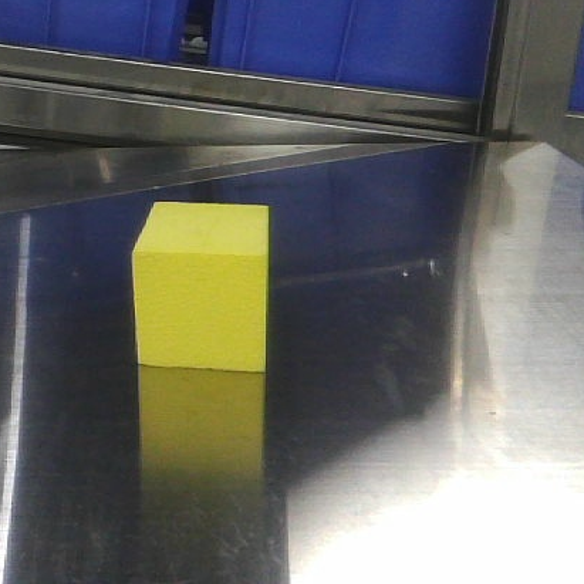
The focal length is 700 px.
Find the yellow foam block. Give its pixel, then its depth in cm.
(201, 269), 30.7 cm
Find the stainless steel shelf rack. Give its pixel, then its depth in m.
(10, 161), 0.680 m
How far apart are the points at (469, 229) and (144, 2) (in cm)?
41.3
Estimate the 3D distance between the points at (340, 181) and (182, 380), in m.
0.478
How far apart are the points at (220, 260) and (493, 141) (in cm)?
47.2
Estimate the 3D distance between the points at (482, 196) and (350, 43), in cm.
20.3
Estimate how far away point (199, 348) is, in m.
0.322
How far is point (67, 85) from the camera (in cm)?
68.9
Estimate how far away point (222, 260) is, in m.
0.306
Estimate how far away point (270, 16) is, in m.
0.701
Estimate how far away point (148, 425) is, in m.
0.341
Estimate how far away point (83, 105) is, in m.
0.656
